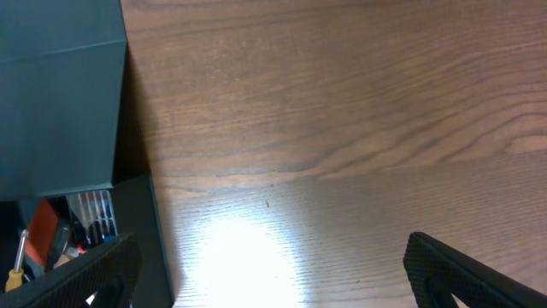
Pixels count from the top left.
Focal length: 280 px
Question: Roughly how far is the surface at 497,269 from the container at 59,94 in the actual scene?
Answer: 22.4in

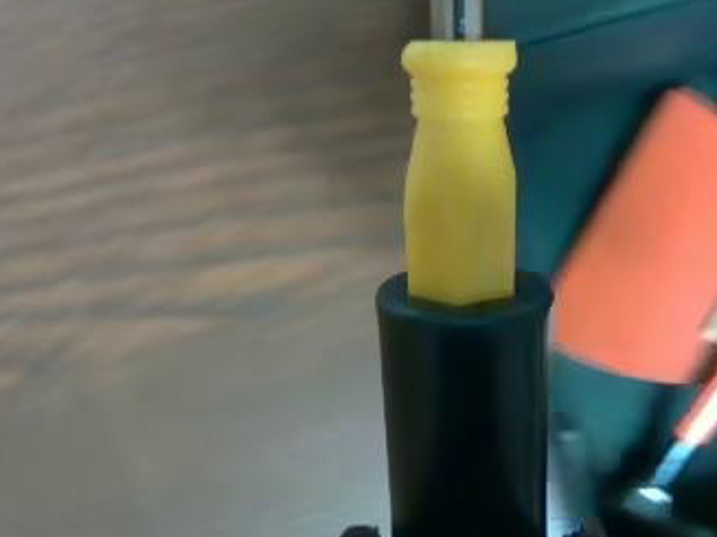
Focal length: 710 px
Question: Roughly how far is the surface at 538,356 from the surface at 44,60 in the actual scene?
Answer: 10.9in

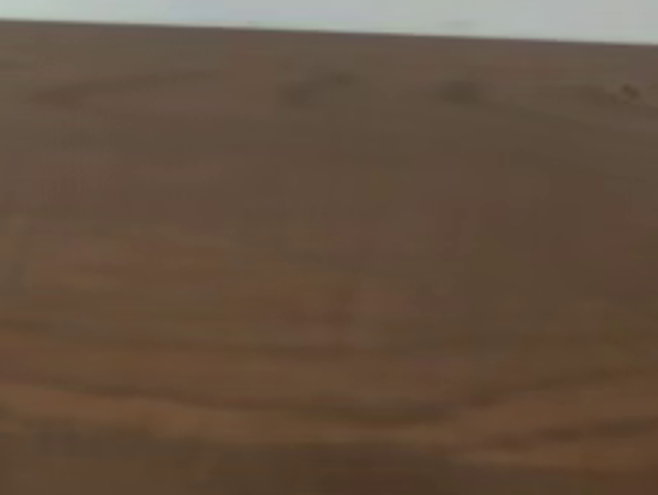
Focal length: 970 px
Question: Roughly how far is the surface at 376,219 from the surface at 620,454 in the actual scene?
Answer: 5.9in

